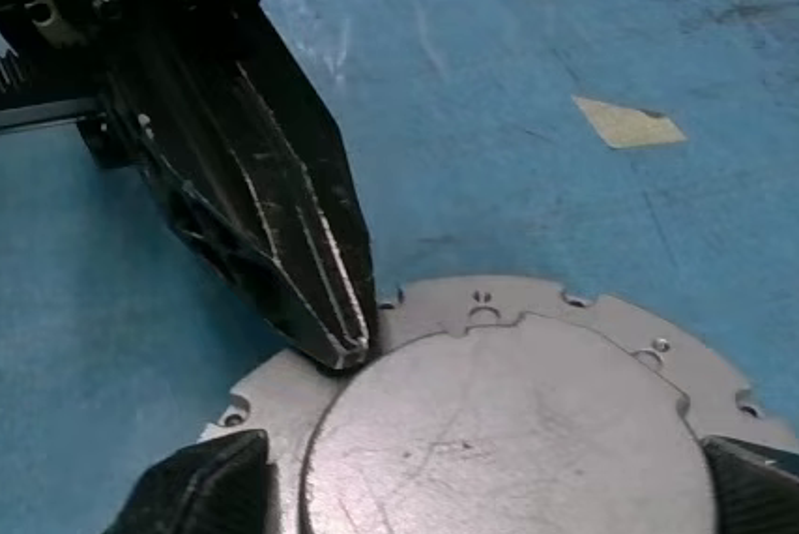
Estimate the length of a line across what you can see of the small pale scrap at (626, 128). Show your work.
Actual size ≈ 2.8 cm
Endpoints: (588, 121), (683, 140)
Size in the image = sqrt((683 - 588)^2 + (140 - 121)^2) = 97 px
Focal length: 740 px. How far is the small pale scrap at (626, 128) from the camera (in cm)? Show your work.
Distance = focal length * actual size / size in the image = 740 * 2.8 / 97 = 21.4 cm
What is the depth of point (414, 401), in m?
0.102
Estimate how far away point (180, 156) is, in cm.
11.7
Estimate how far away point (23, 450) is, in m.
0.157
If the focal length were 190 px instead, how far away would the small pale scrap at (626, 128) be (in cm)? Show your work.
Distance = focal length * actual size / size in the image = 190 * 2.8 / 97 = 5.5 cm
